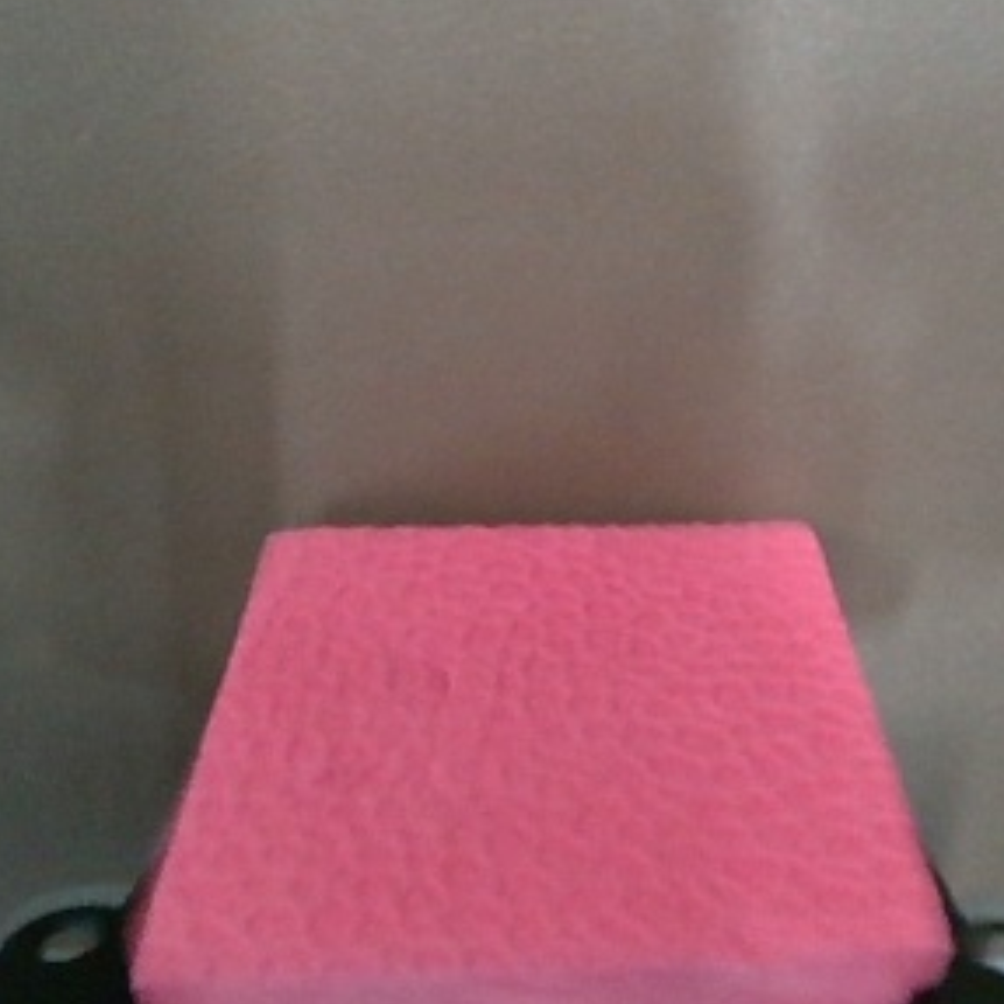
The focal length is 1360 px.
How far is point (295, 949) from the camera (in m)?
0.099
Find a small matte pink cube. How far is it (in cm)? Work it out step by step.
Position in the image: (540, 879)
Edge pixels: (169, 850), (918, 850)
Apparent size = 918 − 169 = 749 px
Actual size ≈ 6.0 cm
Depth = focal length × actual size / apparent size = 1360 × 6.0 / 749 = 10.9 cm
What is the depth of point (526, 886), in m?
0.105
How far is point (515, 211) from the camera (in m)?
0.138
